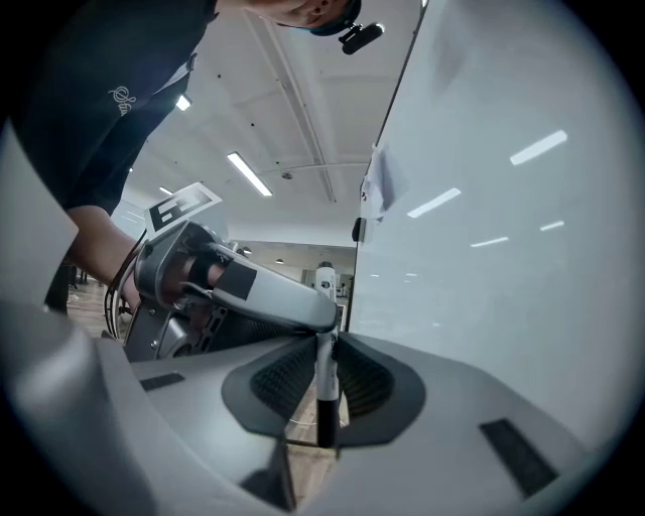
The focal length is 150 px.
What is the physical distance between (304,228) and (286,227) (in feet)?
1.718

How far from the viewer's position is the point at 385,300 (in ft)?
1.069

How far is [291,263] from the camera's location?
17.070 ft

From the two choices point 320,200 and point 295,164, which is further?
point 320,200

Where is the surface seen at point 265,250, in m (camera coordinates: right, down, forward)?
(-2.082, -0.242, 5.079)

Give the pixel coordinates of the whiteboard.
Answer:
(504,253)

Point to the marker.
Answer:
(325, 404)

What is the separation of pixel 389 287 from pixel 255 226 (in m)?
4.604

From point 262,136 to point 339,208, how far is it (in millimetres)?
2359

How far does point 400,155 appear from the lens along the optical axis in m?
0.343

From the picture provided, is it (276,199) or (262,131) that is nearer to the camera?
(262,131)

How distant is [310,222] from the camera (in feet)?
13.015

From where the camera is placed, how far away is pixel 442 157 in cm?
17.3

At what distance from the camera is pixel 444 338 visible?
0.134 meters

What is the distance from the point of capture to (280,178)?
329.6cm

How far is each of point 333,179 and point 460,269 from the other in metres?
3.449

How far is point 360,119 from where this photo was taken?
178.5 centimetres

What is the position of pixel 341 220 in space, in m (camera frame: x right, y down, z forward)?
(0.401, -0.957, 3.837)

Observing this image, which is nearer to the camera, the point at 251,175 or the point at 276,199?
the point at 251,175
